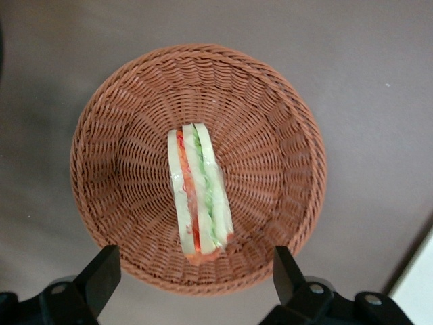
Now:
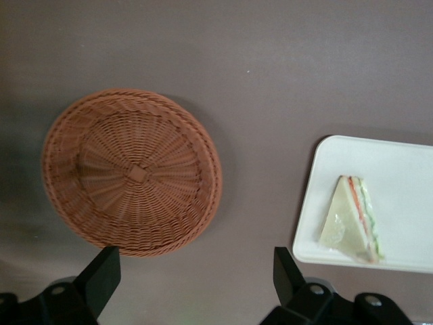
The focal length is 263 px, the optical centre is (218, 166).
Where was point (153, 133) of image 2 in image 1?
[237, 126]
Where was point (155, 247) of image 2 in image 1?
[186, 282]
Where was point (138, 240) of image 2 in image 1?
[165, 263]
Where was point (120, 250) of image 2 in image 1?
[138, 272]
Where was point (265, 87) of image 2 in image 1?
[403, 110]
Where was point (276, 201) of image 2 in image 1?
[361, 266]
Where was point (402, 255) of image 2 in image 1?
out of view
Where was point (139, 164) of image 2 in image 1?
hidden
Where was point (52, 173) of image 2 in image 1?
[88, 137]
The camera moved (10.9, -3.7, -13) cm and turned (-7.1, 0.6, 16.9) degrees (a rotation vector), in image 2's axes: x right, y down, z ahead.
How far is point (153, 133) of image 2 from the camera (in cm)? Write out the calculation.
In image 1: (237, 126)
Lens distortion: small
Corrected for the turn = (237, 126) rotated by (7.1, -0.6, -16.9) degrees = (217, 89)
Parallax in x = 217 - 153 = 64 px
Pixels from centre = 217 - 218 = -1 px
Depth = (focal length × move right - pixels from centre × move ahead) / parallax = (263 × 10.9 - (-1) × (-13)) / 64 = (2866.7 - 13) / 64 = 2853.7 / 64 = 44.6 cm
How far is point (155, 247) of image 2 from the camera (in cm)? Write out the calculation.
In image 1: (186, 282)
Lens distortion: small
Corrected for the turn = (186, 282) rotated by (7.1, -0.6, -16.9) degrees = (214, 250)
Parallax in x = 214 - 155 = 59 px
Pixels from centre = 214 - 218 = -4 px
Depth = (focal length × move right - pixels from centre × move ahead) / parallax = (263 × 10.9 - (-4) × (-13)) / 59 = (2866.7 - 52) / 59 = 2814.7 / 59 = 47.7 cm
